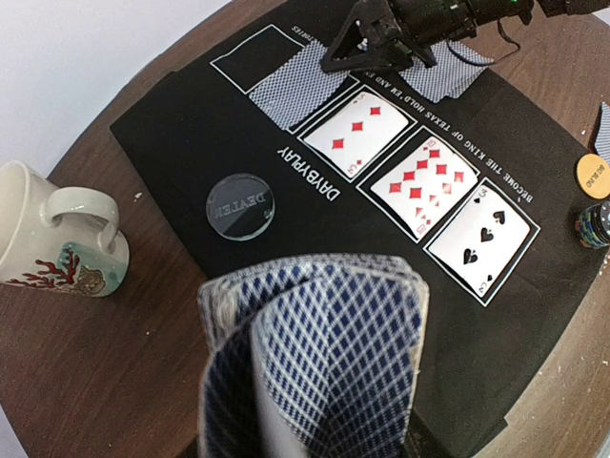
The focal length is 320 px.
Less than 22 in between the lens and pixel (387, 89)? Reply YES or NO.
YES

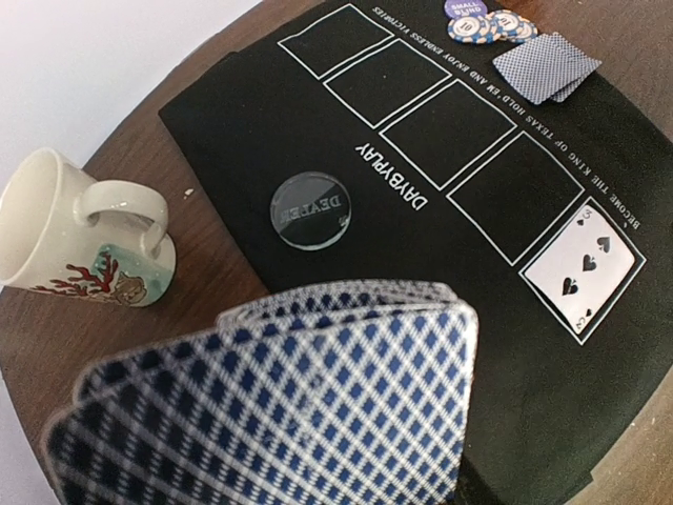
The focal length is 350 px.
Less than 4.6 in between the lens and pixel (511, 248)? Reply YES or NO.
NO

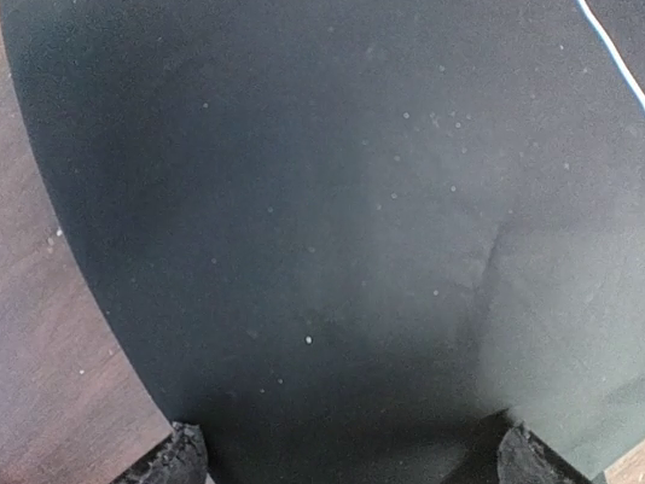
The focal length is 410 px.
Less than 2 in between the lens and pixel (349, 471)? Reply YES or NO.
NO

